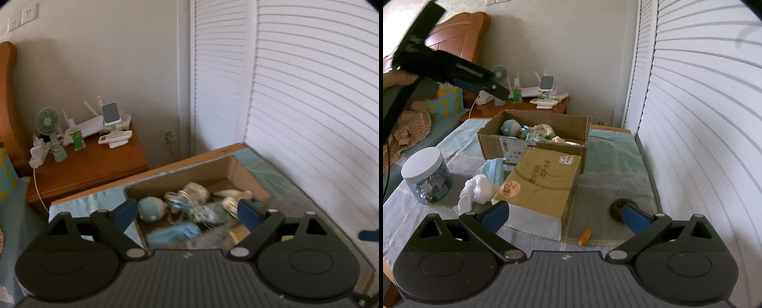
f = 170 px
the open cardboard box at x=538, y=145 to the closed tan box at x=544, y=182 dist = 3.9 inches
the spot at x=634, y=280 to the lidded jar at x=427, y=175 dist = 12.8 inches
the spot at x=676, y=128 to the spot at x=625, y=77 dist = 28.7 inches
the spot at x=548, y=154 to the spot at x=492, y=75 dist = 6.2 inches
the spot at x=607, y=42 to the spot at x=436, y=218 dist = 40.4 inches
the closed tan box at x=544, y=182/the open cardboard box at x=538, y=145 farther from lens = the open cardboard box
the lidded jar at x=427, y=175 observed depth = 9.2 inches
